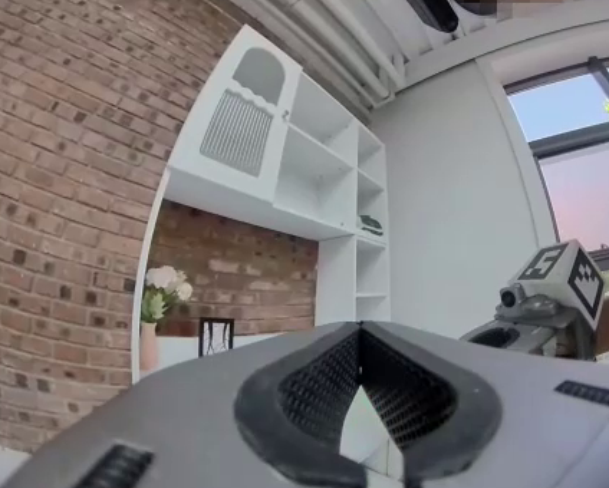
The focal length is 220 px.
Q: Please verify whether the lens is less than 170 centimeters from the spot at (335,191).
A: yes
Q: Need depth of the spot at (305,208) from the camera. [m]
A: I'd estimate 1.116 meters.
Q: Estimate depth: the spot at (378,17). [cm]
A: It's roughly 112.5 centimeters from the lens.
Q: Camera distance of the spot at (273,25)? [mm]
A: The depth is 1102 millimeters.
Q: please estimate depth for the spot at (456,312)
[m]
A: 1.037 meters or so.
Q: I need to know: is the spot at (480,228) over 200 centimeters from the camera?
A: no
